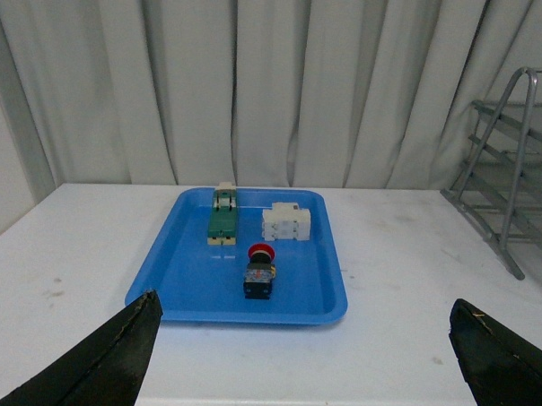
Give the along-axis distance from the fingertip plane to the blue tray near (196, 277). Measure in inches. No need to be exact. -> 13
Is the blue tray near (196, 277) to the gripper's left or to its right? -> left
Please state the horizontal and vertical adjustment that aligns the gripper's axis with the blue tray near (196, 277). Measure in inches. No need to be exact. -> 4 to the left and 10 down
